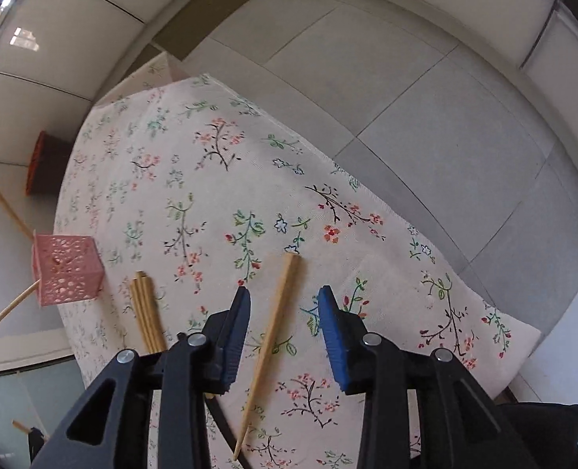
Is pixel [144, 79] in excess of 20 cm from the lens?
A: No
B: Yes
B
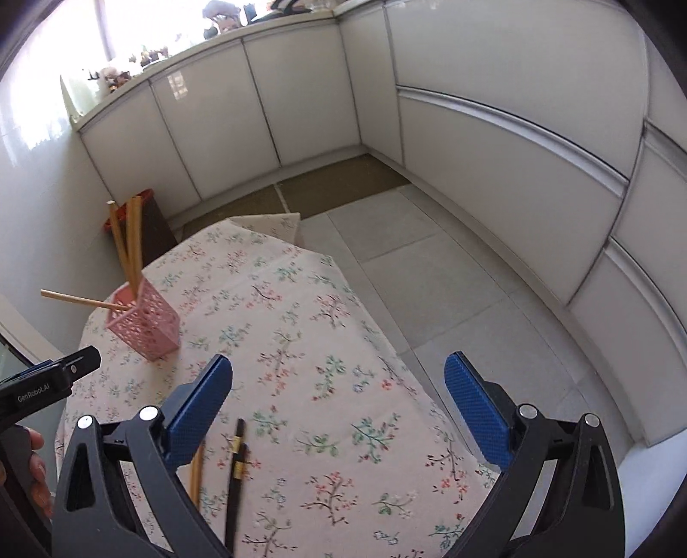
Is pixel [448, 113] in excess of 27 cm from the lens?
A: No
B: Yes
B
